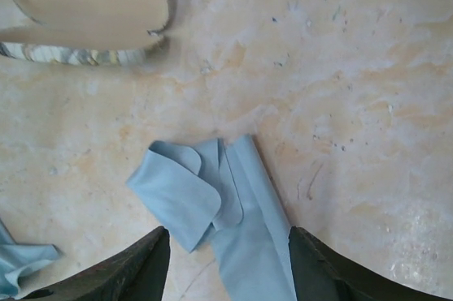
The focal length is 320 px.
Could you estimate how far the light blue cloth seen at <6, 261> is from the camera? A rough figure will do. The depth is 29 centimeters.
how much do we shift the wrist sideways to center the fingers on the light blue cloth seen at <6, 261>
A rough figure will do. Best guess: 21 centimeters to the left.
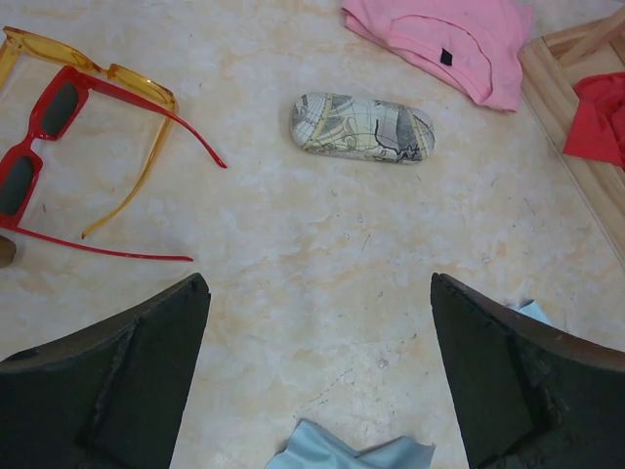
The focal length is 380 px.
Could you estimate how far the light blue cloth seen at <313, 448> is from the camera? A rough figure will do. The depth is 33 centimeters.
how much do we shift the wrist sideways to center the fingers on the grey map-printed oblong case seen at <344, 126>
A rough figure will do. Best guess: 2 centimeters to the right.
